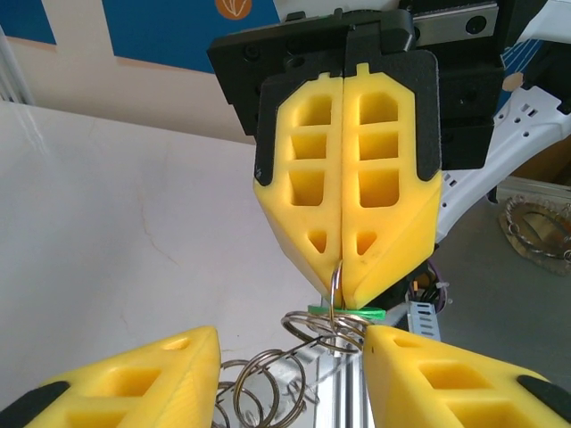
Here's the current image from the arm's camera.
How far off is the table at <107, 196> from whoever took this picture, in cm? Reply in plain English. The distance from the camera to the table at <107, 196> is 59.5 centimeters.
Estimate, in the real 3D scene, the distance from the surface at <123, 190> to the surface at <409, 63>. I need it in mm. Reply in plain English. Between the surface at <123, 190> and the surface at <409, 63>, the distance is 602 millimeters.
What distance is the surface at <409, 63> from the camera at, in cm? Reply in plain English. Relative to the camera, the surface at <409, 63> sits at a depth of 9.9 centimeters.
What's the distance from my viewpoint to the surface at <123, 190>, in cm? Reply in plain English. The surface at <123, 190> has a depth from the camera of 61.0 centimeters.
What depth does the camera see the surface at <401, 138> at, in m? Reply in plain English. The surface at <401, 138> appears at a camera distance of 0.092 meters.
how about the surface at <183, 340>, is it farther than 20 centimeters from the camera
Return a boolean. False
